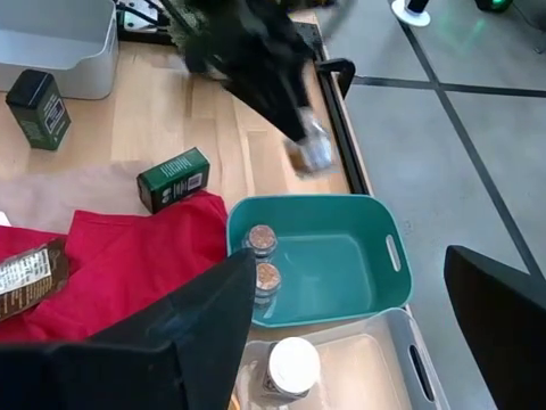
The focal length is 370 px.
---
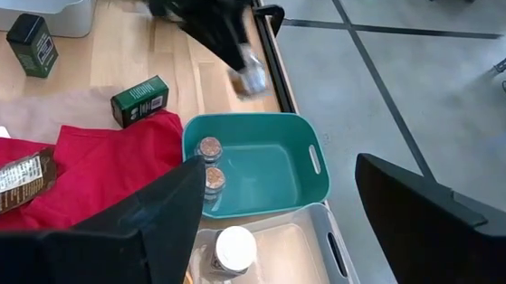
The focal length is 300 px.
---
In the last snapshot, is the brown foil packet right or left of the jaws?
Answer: left
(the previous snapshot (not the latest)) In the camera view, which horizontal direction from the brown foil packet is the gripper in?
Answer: right
